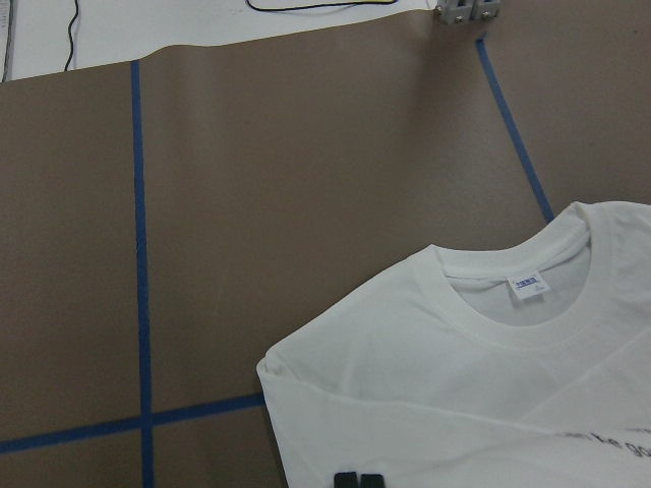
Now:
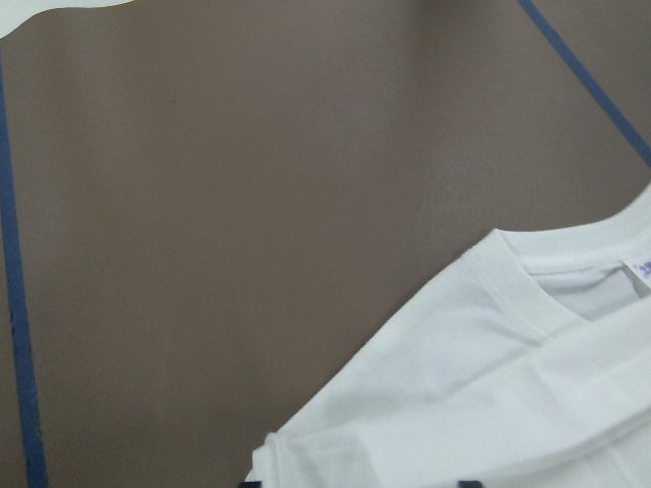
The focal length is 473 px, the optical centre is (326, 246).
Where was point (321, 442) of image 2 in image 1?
[302, 348]
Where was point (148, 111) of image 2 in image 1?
[230, 131]
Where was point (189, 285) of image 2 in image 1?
[241, 248]
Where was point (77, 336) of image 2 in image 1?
[173, 267]
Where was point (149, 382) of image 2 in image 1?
[210, 300]
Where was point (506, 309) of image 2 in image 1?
[426, 295]
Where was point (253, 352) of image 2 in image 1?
[272, 293]
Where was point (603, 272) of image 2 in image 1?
[493, 283]
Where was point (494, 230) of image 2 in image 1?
[431, 245]
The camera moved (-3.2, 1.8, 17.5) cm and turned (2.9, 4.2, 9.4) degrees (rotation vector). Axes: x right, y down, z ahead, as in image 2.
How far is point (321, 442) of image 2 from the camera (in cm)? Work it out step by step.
Same point in image 1: (302, 348)
Lens distortion: small
With the camera's turn undone = (302, 348) rotated by (-2.9, -4.2, -9.4) degrees = (286, 379)
Shift in y = 379 - 442 = -63 px
Pixels from centre = 379 - 246 = 133 px
Depth = (focal length × move down - pixels from centre × move ahead) / shift = (473 × 1.8 - 133 × 17.5) / (-63) = (851.4 - 2327.5) / (-63) = -1476.1 / (-63) = 23.4 cm
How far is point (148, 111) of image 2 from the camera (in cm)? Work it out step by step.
Same point in image 1: (230, 131)
Lens distortion: small
With the camera's turn undone = (230, 131) rotated by (-2.9, -4.2, -9.4) degrees = (179, 174)
Shift in y = 174 - 111 = 63 px
Pixels from centre = 174 - 246 = -72 px
Depth = (focal length × move down - pixels from centre × move ahead) / shift = (473 × 1.8 - (-72) × 17.5) / 63 = (851.4 - (-1260)) / 63 = 2111.4 / 63 = 33.5 cm
